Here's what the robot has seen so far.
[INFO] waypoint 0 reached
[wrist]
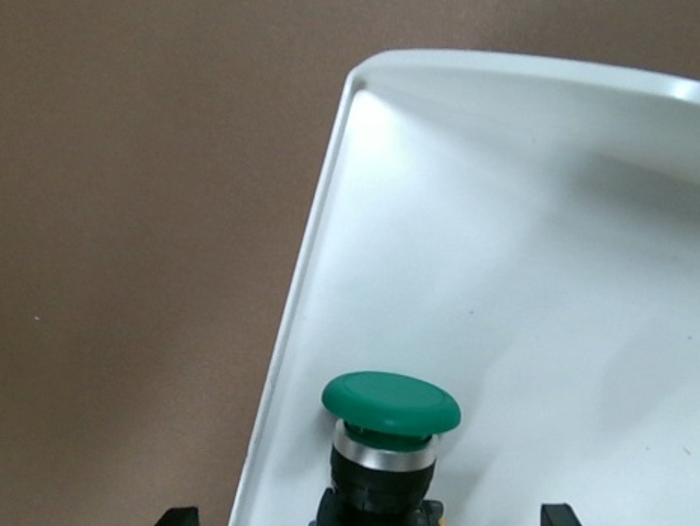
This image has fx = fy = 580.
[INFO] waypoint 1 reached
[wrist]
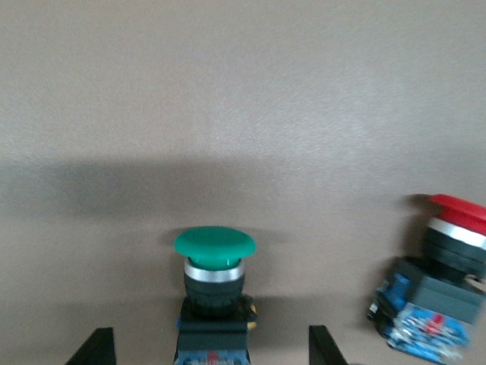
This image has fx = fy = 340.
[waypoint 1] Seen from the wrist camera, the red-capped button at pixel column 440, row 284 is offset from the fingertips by 105 mm right.
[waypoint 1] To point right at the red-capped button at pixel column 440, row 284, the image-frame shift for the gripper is up.
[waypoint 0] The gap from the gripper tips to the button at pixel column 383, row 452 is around 27 mm.
